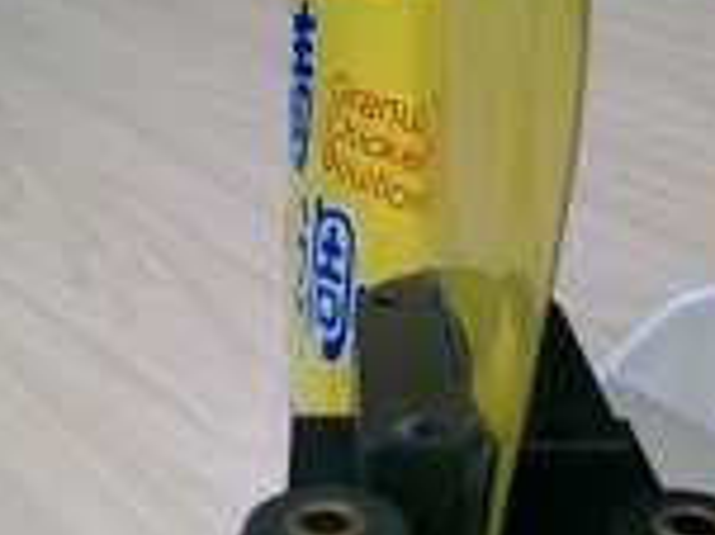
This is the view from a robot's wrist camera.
### What's the camera's distance to point (248, 44)? Measure in cm. Roughly is fine.
57

### What's the camera's distance to point (253, 452)? Measure in cm. Roughly is fine.
36

### What's the camera's distance to point (693, 319)? Measure in cm. Roughly is fine.
31

### What's the camera's distance to point (258, 295)? Measure in cm. Roughly is fine.
42

### What's the camera's distance to point (78, 59)? Measure in cm. Roughly is fine.
59

### What's the camera's distance to point (2, 168)? Measure in cm. Roughly is fine.
53

